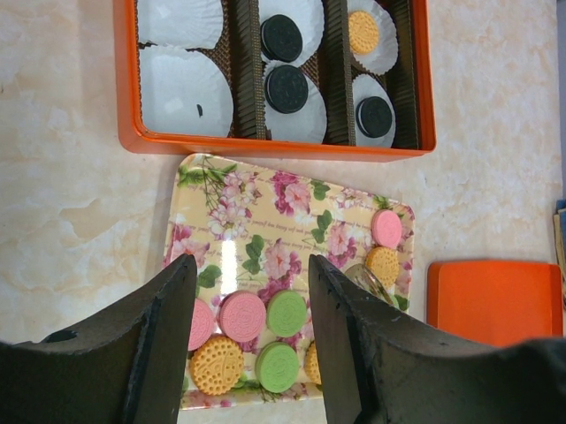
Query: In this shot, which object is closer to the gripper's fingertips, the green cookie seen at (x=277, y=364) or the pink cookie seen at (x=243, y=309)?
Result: the pink cookie
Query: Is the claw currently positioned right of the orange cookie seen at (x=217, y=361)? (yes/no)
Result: yes
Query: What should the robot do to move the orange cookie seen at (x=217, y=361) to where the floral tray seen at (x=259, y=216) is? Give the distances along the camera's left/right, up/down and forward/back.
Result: right 3.7 cm, up 12.4 cm, forward 3.6 cm
